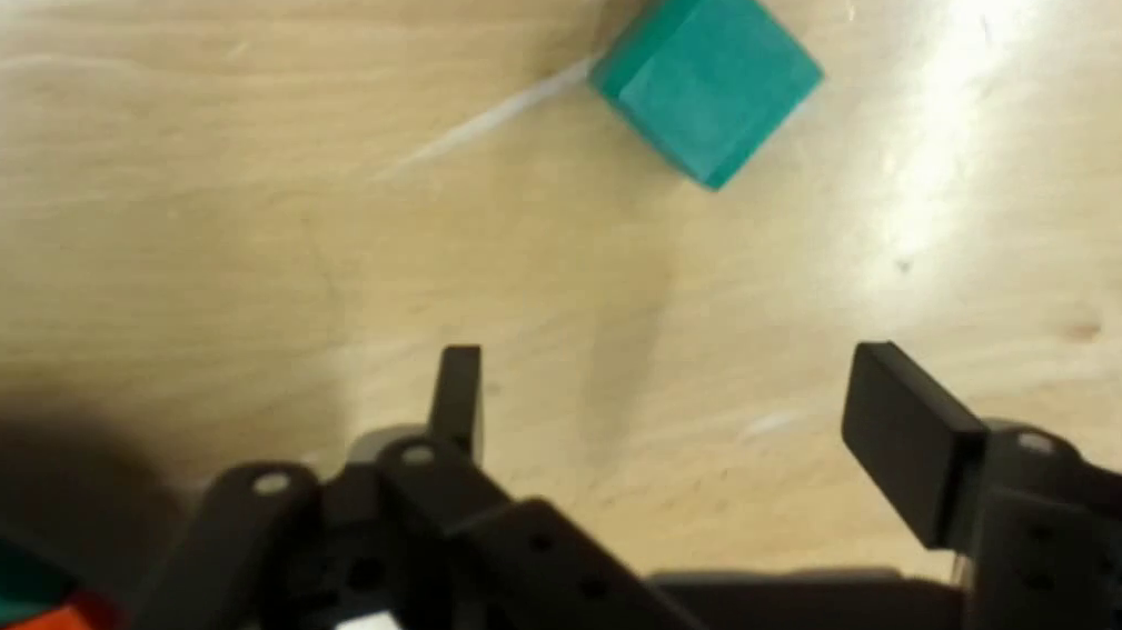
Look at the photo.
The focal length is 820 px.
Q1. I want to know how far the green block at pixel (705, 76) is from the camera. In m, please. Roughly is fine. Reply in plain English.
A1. 0.16 m from the camera.

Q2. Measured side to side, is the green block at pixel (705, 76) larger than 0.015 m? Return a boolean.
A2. true

